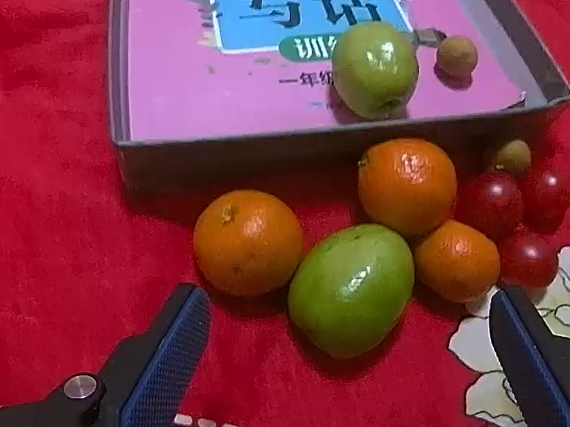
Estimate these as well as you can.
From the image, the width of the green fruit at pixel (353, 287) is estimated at 0.04 m.
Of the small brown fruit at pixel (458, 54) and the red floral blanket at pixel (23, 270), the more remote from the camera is the small brown fruit.
